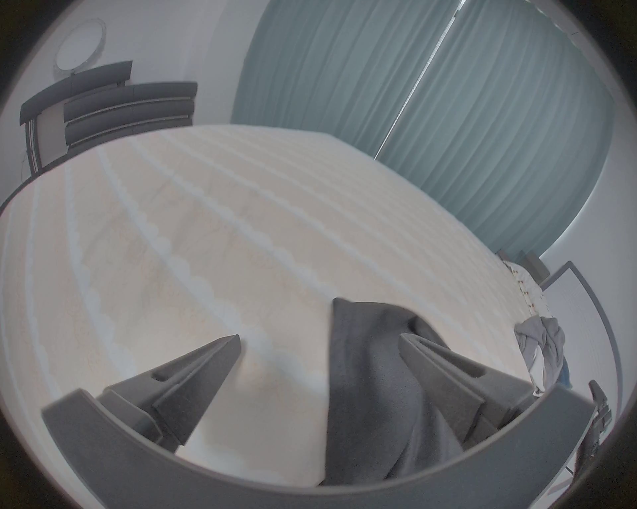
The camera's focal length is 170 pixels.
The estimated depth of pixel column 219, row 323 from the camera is eleven centimetres.
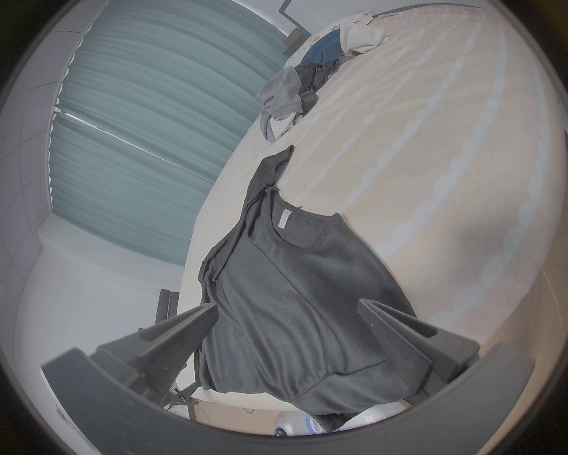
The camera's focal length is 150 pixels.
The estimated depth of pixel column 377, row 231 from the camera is fourteen centimetres.
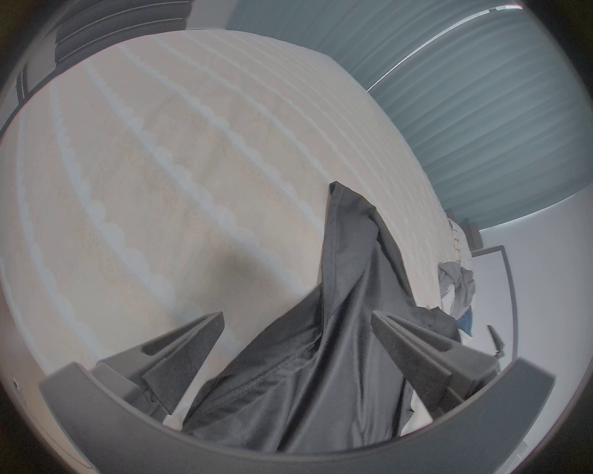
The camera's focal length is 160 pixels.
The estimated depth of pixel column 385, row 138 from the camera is fifty centimetres.
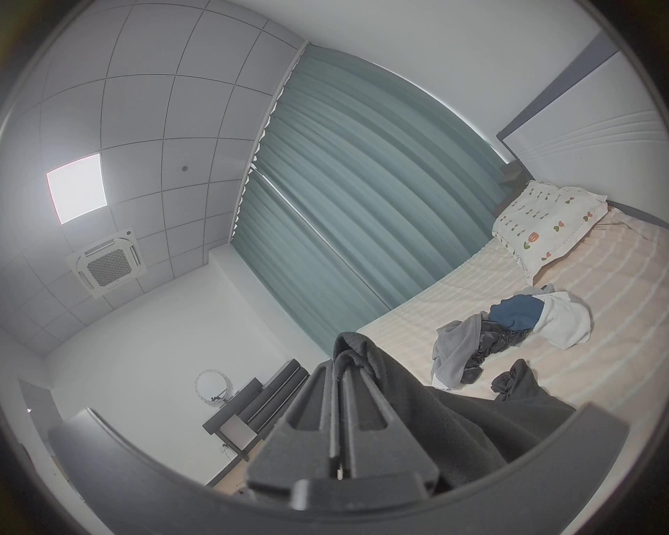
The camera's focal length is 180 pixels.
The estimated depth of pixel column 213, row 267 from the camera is three hundred two centimetres.
